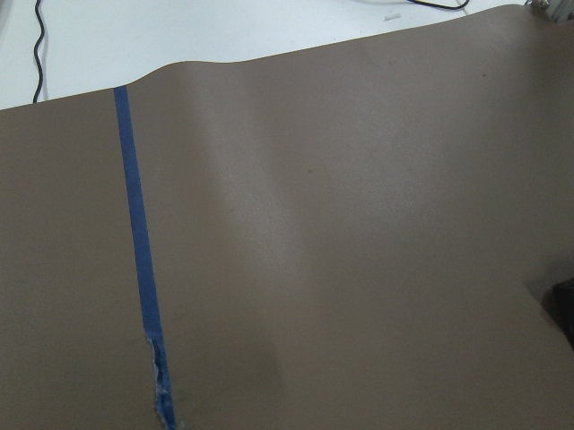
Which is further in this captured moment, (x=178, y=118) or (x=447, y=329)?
(x=178, y=118)

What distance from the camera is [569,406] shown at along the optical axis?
22.6 centimetres

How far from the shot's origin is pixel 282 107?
322 mm

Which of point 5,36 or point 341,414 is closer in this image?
point 341,414

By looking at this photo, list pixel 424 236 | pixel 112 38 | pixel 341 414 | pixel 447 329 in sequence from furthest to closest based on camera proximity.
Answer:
1. pixel 112 38
2. pixel 424 236
3. pixel 447 329
4. pixel 341 414

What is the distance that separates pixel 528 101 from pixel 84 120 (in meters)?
0.342

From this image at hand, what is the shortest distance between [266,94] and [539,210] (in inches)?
8.39

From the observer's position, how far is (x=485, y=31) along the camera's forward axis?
1.180 feet

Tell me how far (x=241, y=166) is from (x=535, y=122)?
225mm

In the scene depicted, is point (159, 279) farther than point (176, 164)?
No

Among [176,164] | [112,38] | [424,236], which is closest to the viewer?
[424,236]

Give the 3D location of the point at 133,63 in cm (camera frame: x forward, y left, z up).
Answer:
(48.7, 18.0, 18.0)

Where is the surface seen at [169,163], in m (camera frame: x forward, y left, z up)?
(0.298, 0.084, 0.039)

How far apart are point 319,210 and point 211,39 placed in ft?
1.074

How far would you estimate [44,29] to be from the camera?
51.3cm

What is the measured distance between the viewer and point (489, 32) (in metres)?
0.359

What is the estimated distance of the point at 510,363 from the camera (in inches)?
9.30

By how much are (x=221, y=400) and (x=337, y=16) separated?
47.2cm

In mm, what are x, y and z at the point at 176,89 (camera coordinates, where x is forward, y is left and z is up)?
(328, 87, 101)

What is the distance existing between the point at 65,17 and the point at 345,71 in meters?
0.397

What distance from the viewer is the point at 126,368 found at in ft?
0.771

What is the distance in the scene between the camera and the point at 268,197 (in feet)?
0.937

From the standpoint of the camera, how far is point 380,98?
12.85 inches
